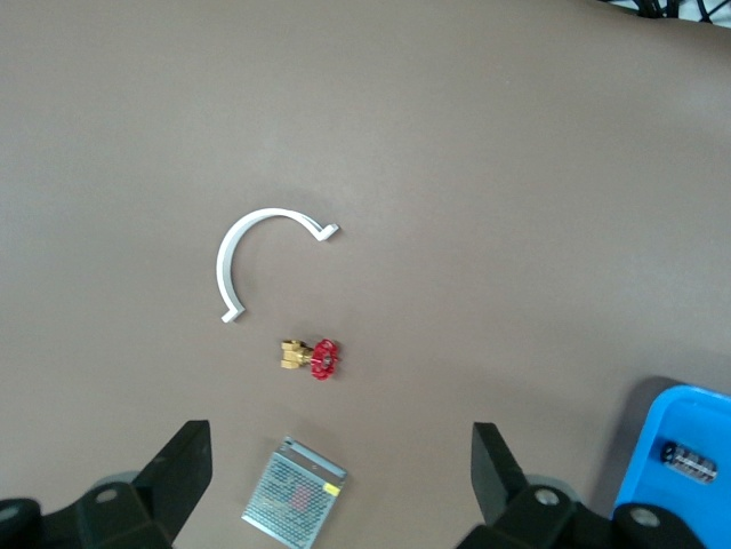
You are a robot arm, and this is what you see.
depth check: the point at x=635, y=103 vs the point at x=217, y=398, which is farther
the point at x=217, y=398

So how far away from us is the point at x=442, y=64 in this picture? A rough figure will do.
I'd estimate 0.55 m.

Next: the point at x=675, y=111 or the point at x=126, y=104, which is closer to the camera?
The point at x=675, y=111 is closest.

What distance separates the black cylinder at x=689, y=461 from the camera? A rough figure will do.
0.50 m or so.

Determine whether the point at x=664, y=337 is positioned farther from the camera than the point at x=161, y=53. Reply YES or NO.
NO

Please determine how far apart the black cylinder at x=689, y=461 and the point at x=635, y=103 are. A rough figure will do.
Just about 0.41 m.

